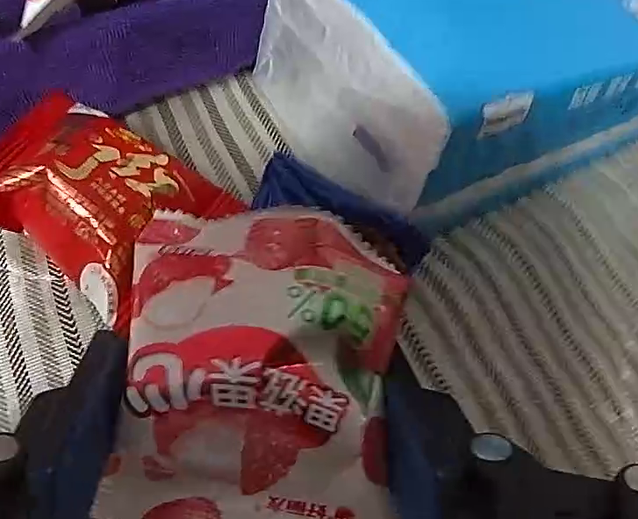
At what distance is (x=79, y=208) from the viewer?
0.387ft

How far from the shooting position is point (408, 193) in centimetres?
13.3

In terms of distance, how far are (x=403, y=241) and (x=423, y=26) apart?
2.12 inches

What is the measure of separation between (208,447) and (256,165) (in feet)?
0.316

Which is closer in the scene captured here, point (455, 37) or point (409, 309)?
point (455, 37)

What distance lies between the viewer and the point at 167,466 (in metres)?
0.094

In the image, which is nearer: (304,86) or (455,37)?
(455,37)

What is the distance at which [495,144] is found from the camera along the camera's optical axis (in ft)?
0.415

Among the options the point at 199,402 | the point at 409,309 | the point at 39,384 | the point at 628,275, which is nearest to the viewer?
the point at 199,402

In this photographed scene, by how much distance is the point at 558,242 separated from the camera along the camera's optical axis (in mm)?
165

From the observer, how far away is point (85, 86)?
14.6 centimetres

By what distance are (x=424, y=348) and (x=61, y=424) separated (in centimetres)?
9.1

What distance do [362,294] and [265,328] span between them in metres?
0.020

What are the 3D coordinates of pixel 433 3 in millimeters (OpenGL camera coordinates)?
(32, 65, -128)

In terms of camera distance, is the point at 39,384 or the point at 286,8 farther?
the point at 286,8

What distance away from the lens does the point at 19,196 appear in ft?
0.391

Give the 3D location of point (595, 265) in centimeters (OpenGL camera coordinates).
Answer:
(9.2, -0.4, -16.3)

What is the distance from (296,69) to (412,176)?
5.7cm

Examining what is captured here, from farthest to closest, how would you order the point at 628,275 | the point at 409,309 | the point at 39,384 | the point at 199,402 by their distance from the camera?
the point at 628,275 > the point at 409,309 > the point at 39,384 > the point at 199,402

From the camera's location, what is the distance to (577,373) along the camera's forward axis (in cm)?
14.1

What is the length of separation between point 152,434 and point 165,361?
15 millimetres

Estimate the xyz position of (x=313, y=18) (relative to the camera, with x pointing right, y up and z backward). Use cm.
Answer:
(0.0, 6.7, -14.1)

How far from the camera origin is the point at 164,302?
0.333 ft
